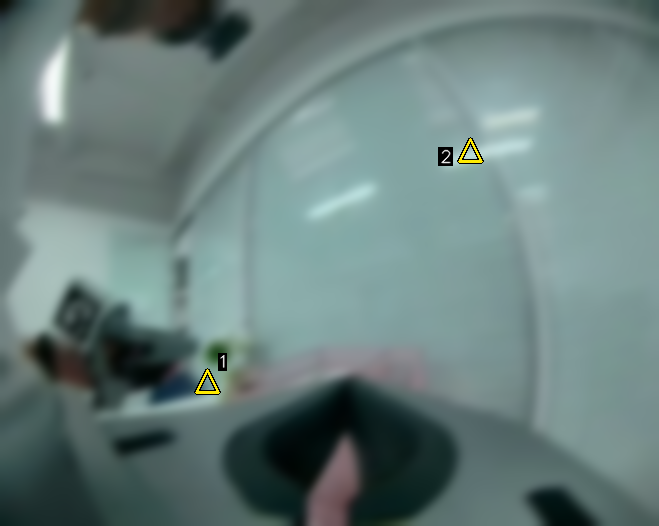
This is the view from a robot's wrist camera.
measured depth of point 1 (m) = 1.246
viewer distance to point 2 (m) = 0.436
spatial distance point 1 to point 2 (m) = 2.039
